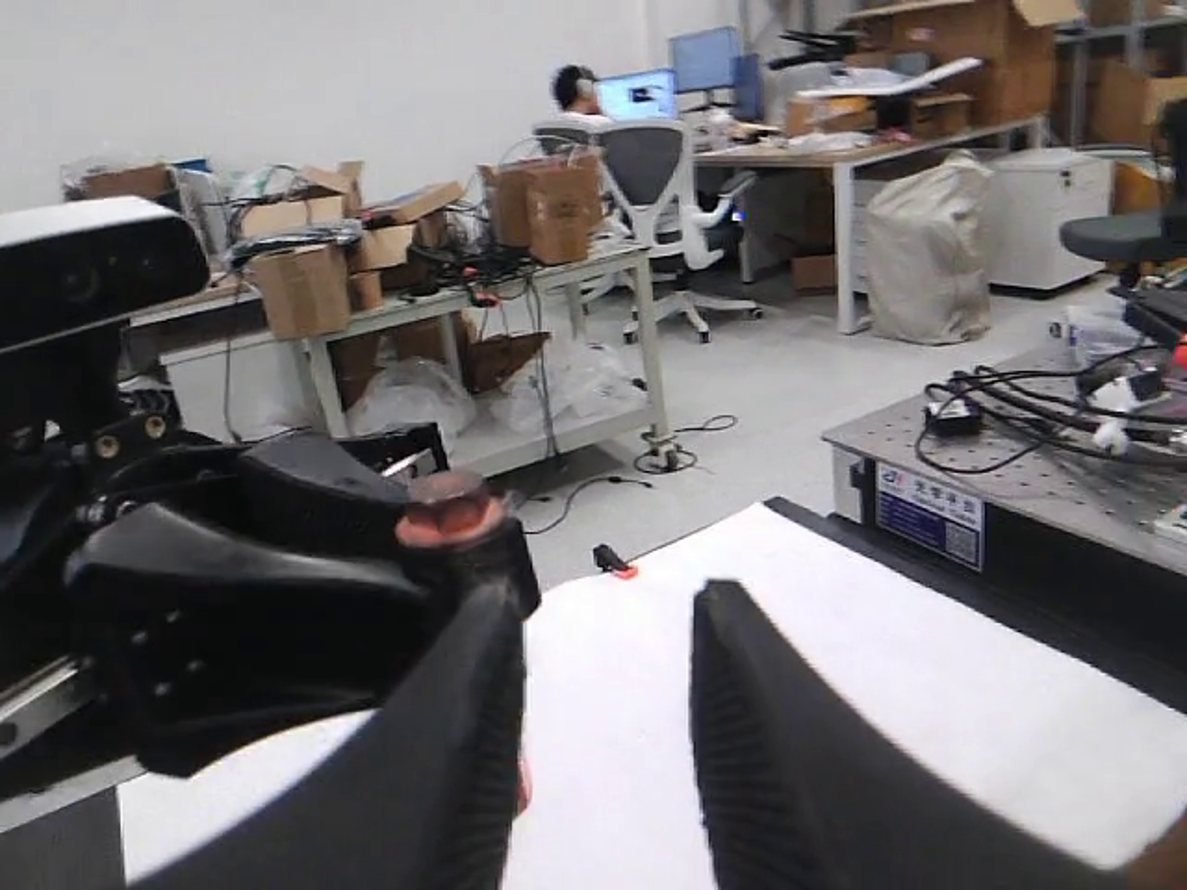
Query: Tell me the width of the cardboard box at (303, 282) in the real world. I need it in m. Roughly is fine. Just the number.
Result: 0.2
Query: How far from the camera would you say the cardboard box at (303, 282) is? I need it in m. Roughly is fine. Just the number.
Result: 2.1
